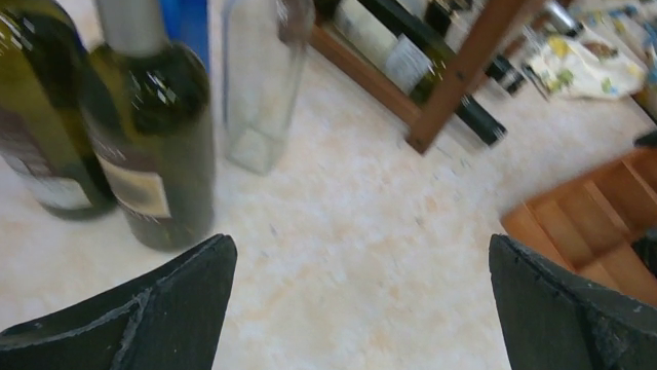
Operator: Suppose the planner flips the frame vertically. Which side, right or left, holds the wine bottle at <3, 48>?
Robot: Left.
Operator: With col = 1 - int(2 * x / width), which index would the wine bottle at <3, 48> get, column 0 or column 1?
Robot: Column 1.
